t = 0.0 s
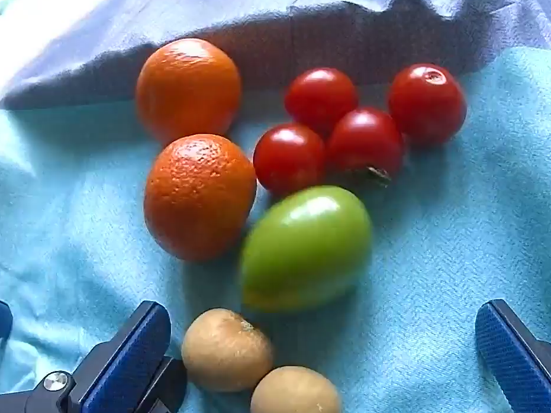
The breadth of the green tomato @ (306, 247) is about 3.8 centimeters.
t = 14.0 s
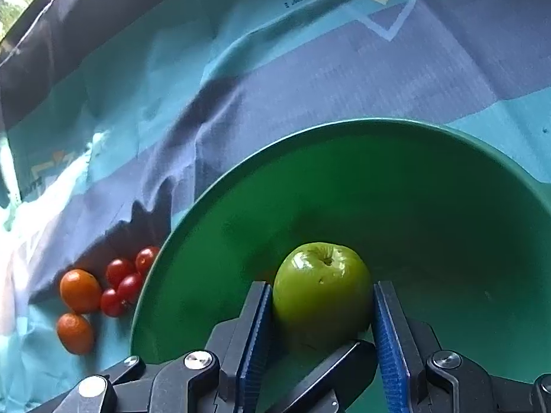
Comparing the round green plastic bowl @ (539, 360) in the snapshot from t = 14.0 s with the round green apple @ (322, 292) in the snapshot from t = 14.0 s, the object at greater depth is the round green plastic bowl.
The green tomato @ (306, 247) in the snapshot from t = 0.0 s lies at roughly 9.9 centimeters from the camera.
